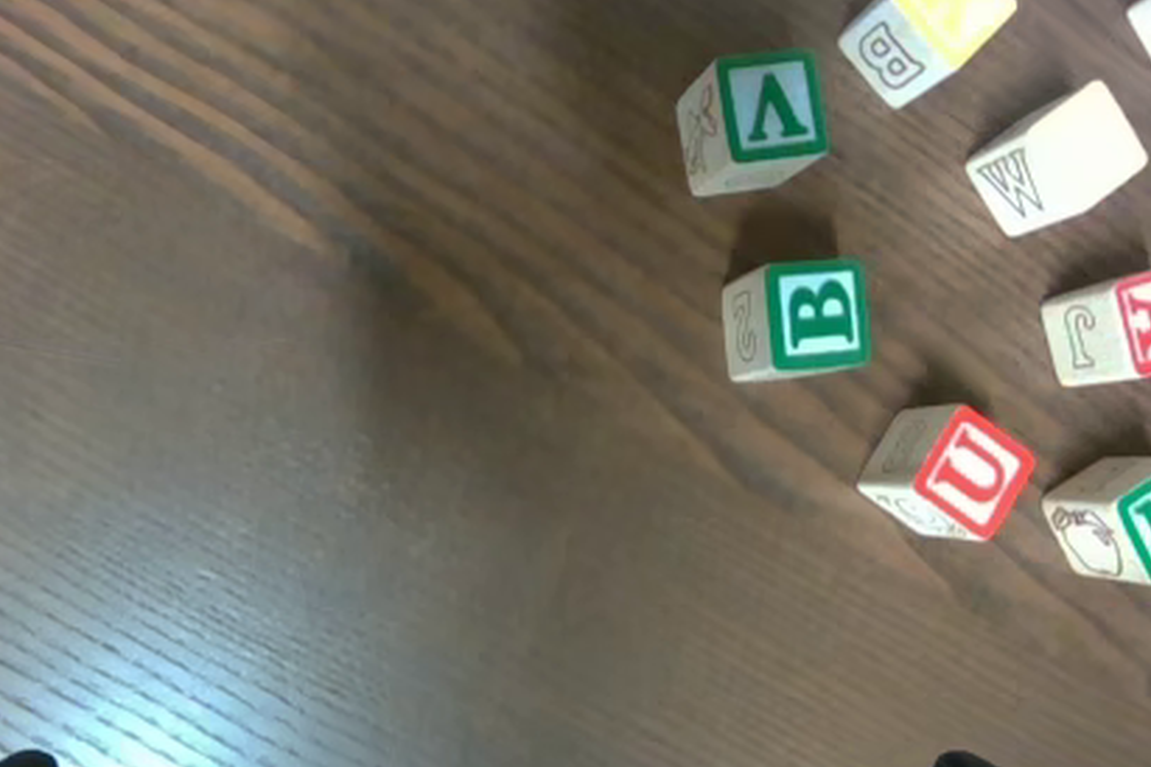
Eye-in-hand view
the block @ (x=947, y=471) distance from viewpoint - 0.26 m
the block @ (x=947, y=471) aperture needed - 0.04 m
